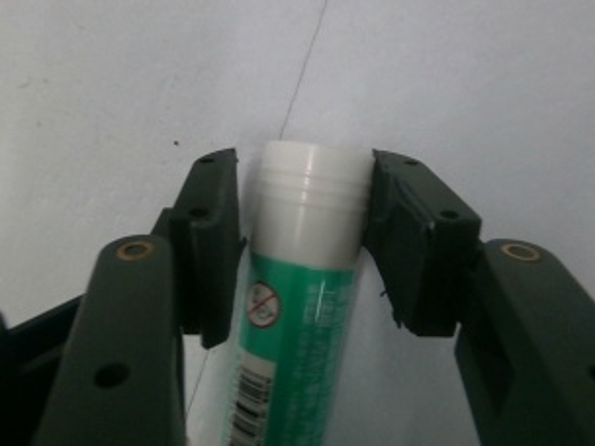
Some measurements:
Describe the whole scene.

A dark gripper's two fingers are on either side of the white cap of a green tube that looks like a glue stick. The tube has a barcode and a round red warning symbol on its label. Behind it is a plain whitish surface with a thin dark line running across it.

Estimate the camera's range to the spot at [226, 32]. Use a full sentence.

The spot at [226, 32] has a depth from the camera of 0.112 metres.

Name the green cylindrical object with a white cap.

It looks like a glue stick.

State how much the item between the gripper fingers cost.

The photo can't show its price.

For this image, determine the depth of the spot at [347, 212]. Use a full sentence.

The distance from the camera to the spot at [347, 212] is 0.094 metres.

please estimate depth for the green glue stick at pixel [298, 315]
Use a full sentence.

The distance between the lens and the green glue stick at pixel [298, 315] is 0.096 metres.

